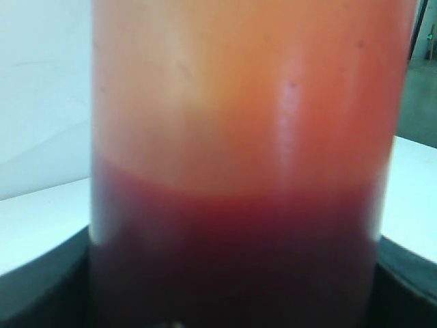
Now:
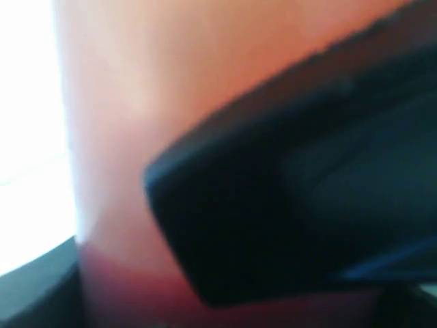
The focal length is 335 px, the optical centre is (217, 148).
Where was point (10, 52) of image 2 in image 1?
[21, 81]
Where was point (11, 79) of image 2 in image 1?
[14, 105]
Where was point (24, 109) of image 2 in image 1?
[16, 135]
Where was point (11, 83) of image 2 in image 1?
[12, 109]
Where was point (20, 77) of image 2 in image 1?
[23, 105]
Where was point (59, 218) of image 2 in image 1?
[19, 254]
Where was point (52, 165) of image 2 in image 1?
[24, 194]
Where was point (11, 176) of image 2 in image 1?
out of view
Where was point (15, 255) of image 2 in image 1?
out of view
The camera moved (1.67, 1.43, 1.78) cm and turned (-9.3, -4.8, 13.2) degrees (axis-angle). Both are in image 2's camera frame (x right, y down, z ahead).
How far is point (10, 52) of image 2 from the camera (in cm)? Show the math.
In image 1: (21, 81)
Lens distortion: small
Without the rotation = (21, 81) rotated by (9.3, 4.8, -13.2) degrees = (35, 71)
Disparity in x = 35 - 10 = 25 px
Pixels from centre = 35 - 217 = -182 px
Depth = (focal length · move right - pixels from centre · move ahead) / disparity = (335 · 1.67 - (-182) · 1.78) / 25 = (559.45 - (-323.96)) / 25 = 883.41 / 25 = 35.3 cm
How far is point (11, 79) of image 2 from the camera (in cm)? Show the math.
In image 1: (14, 105)
Lens distortion: small
Without the rotation = (14, 105) rotated by (9.3, 4.8, -13.2) degrees = (36, 96)
Disparity in x = 36 - 11 = 25 px
Pixels from centre = 36 - 217 = -181 px
Depth = (focal length · move right - pixels from centre · move ahead) / disparity = (335 · 1.67 - (-181) · 1.78) / 25 = (559.45 - (-322.18)) / 25 = 881.63 / 25 = 35.3 cm
